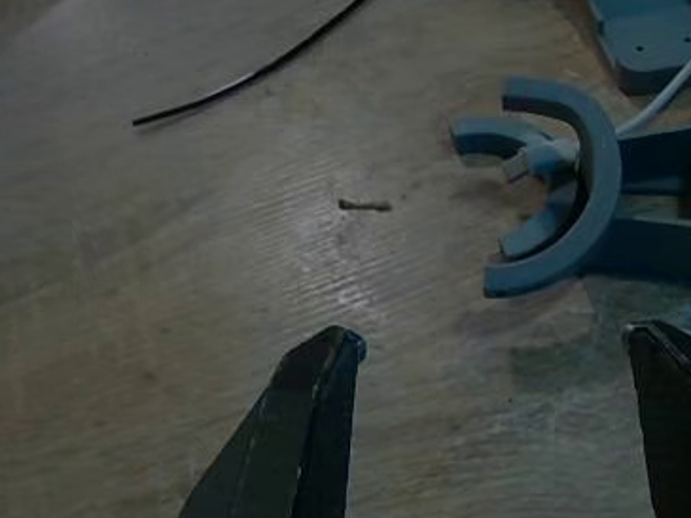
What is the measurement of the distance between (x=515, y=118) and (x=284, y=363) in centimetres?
17.9

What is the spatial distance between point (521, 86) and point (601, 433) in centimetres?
9.7

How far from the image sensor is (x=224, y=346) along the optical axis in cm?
22.0

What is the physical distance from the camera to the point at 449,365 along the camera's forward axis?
200 millimetres

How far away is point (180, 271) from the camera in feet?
0.793

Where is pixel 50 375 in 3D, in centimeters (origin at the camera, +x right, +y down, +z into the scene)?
(-8.2, 3.3, 22.7)

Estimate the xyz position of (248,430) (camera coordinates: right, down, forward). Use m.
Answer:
(-0.010, 0.018, 0.082)

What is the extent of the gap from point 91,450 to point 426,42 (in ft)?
0.607

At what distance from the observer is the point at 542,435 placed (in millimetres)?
182

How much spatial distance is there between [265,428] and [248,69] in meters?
0.243

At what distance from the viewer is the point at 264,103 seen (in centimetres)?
28.8

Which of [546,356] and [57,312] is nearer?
[546,356]

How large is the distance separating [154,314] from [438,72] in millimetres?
132

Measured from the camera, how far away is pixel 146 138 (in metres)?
0.288

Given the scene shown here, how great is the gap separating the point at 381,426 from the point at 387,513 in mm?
23

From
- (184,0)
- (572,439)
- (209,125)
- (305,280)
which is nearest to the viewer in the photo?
(572,439)

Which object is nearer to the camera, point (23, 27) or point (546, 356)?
point (546, 356)

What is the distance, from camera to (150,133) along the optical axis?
290 mm

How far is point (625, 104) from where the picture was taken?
249 millimetres

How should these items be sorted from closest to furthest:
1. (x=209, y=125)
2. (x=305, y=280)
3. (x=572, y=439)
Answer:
1. (x=572, y=439)
2. (x=305, y=280)
3. (x=209, y=125)

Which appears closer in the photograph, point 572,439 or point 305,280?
point 572,439

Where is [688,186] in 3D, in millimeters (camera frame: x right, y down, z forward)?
(98, -21, 210)

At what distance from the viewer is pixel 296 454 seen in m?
0.077
